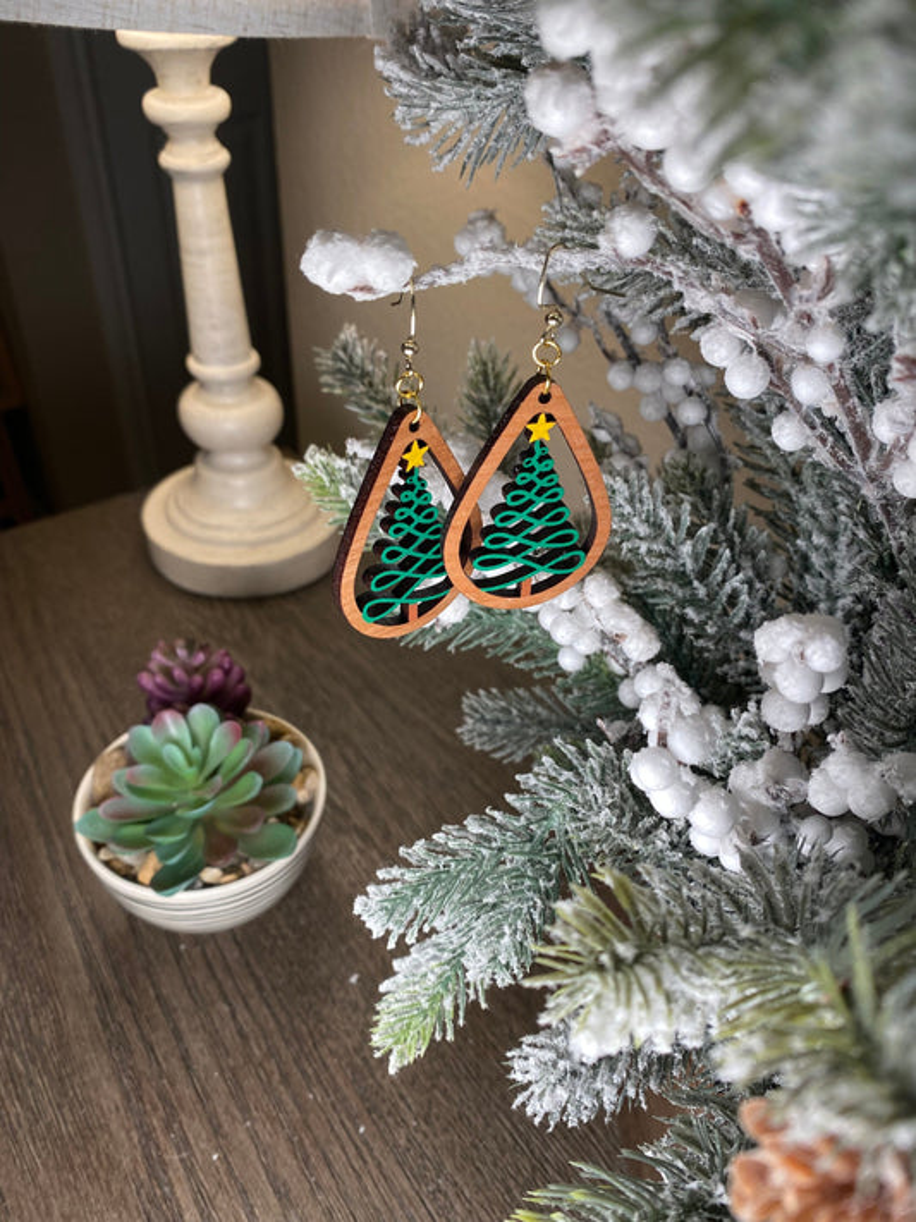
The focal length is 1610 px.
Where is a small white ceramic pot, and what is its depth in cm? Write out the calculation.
Pixel: (208, 898)
Edge pixels: (110, 894), (317, 829)
Size in pixels = √((317 − 110)² + (894 − 829)²) = 217 px
Actual size ≈ 8.2 cm
Depth = focal length × actual size / size in pixels = 1610 × 8.2 / 217 = 60.8 cm
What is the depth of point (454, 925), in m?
0.487
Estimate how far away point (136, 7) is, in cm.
50.3
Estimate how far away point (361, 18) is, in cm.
54.5
